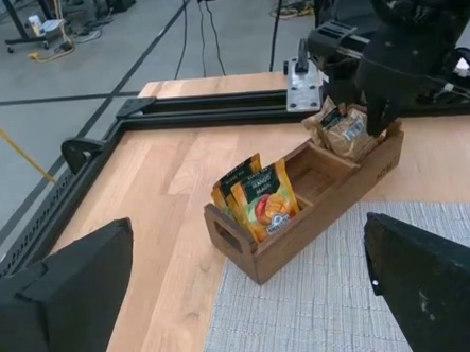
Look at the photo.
**Question:** What's the distance between the gripper's fingertips and the wooden tray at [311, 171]?
**Answer:** about 336 mm

